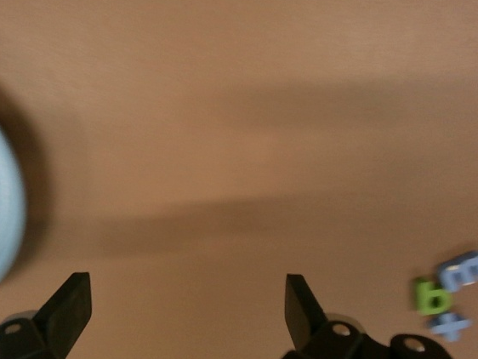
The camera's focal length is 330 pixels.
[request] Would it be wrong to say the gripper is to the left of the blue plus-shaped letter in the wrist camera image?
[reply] no
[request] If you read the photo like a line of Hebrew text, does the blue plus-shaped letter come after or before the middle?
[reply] before
